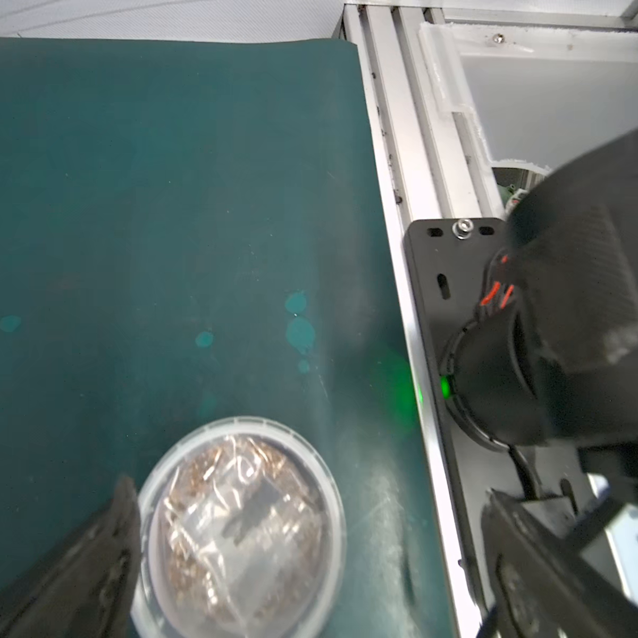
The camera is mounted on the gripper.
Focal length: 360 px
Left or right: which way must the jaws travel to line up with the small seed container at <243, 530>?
left
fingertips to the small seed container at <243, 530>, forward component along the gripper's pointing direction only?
1.1 centimeters
